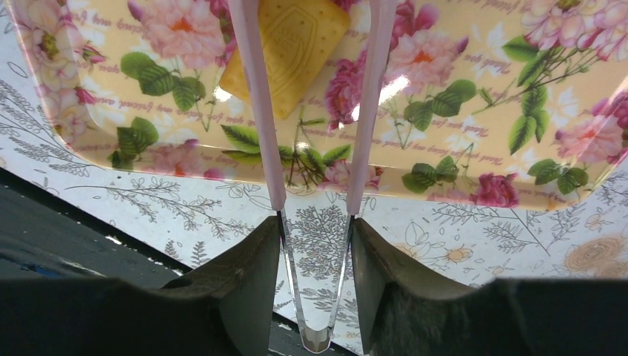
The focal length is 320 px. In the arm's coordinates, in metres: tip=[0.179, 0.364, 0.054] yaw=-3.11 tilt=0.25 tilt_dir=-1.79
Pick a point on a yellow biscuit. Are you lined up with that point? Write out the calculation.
Yellow biscuit: at (304, 25)
Where the gripper would land: (312, 181)
Gap right in the picture ≈ -0.002 m
Gap up in the picture ≈ 0.078 m
Picture right, in the arm's axes = (cos(yaw), sin(yaw)) = (cos(-3.11), sin(-3.11)) = (-1.000, -0.032)
Picture up, in the arm's axes = (-sin(yaw), cos(yaw)) = (0.032, -1.000)
Move = gap right · picture right + gap up · picture up = -0.002 · (-1.000, -0.032) + 0.078 · (0.032, -1.000) = (0.004, -0.078) m
Target = tip + move = (0.179, 0.364) + (0.004, -0.078) = (0.183, 0.286) m
Distance to move = √(0.004² + (-0.078)²) = 0.078 m
Lined up (within 0.02 m)? 0.078 ≥ 0.02, so no
